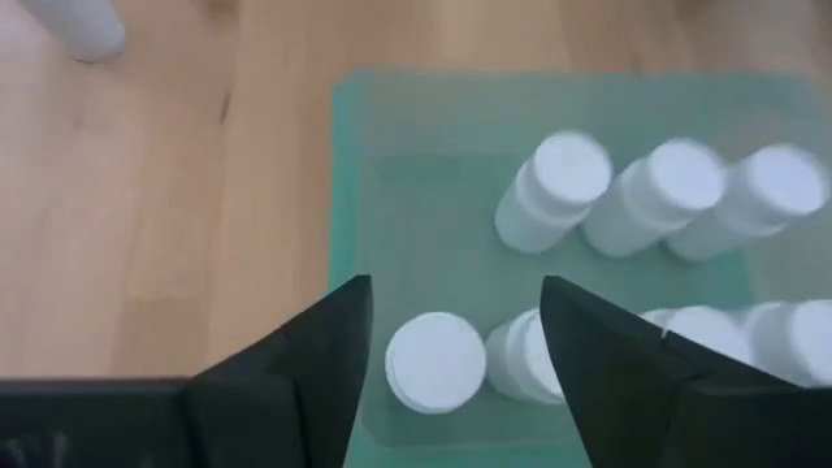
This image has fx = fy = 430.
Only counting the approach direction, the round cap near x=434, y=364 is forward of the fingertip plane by 3.3 cm.
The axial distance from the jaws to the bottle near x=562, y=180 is 8.9 cm.
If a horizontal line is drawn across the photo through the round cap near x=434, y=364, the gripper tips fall above it.
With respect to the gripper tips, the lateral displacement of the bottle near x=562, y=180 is 5.4 cm to the right.
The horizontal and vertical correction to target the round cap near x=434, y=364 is 0.4 cm to the left and 4.3 cm down.
